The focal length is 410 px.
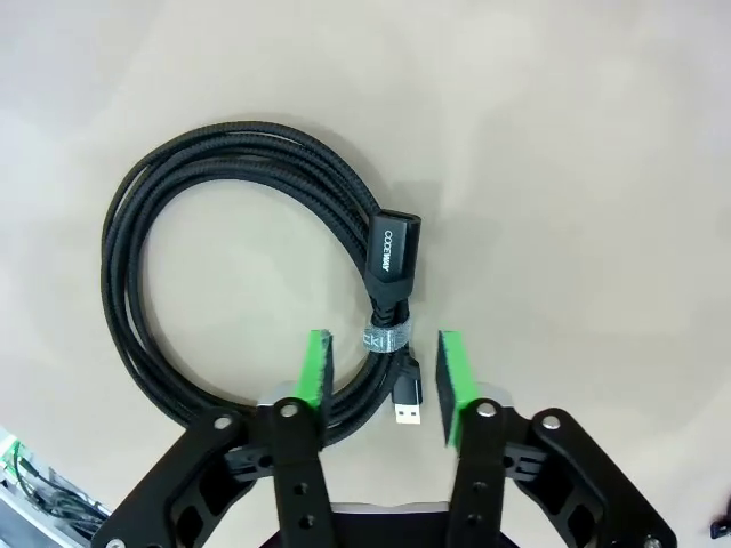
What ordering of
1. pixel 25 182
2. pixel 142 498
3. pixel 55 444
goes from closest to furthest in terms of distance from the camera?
pixel 142 498 < pixel 25 182 < pixel 55 444

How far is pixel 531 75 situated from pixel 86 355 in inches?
10.45

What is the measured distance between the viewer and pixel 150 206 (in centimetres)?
15.8

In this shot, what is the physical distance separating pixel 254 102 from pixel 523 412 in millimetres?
188

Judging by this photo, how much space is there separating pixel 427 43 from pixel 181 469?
0.16 m

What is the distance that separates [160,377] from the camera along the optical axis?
0.19 meters

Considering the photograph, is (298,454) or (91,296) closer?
(298,454)

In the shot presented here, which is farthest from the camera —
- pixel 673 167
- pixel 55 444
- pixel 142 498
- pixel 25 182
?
pixel 55 444

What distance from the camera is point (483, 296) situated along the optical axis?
0.17 metres

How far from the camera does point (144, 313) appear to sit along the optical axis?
185 mm

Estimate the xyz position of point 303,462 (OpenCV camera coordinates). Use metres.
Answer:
(-0.015, 0.041, 0.087)

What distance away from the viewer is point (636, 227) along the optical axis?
153 mm

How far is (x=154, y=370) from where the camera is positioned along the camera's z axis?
0.19 metres

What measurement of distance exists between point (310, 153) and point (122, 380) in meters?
0.17

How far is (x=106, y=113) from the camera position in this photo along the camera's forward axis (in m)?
0.15

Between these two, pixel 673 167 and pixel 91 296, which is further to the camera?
pixel 91 296

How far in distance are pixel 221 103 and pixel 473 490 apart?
0.519 feet

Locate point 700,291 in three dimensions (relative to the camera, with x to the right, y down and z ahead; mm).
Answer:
(168, 4, 160)

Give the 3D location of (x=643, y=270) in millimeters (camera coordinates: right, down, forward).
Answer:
(126, -6, 159)

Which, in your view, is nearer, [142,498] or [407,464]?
[142,498]

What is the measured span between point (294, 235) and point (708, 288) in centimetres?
20.5

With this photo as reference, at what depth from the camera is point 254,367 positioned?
19.0 cm

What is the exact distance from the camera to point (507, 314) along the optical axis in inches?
6.76
